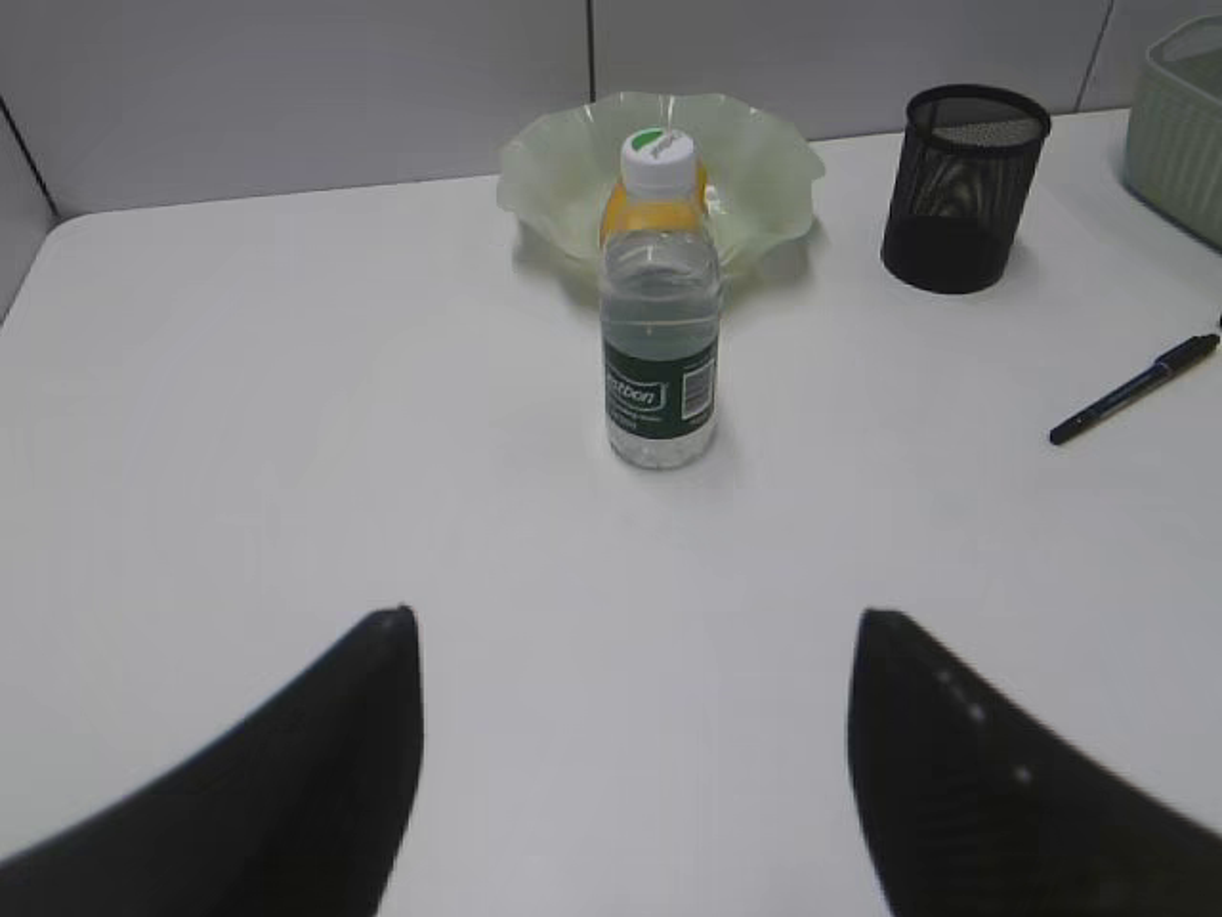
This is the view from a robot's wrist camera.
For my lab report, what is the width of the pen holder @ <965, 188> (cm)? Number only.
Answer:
7.6
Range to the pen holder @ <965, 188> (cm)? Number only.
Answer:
55.6
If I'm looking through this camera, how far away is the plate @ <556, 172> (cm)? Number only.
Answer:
65.8
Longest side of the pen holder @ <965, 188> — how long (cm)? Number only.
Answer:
12.8
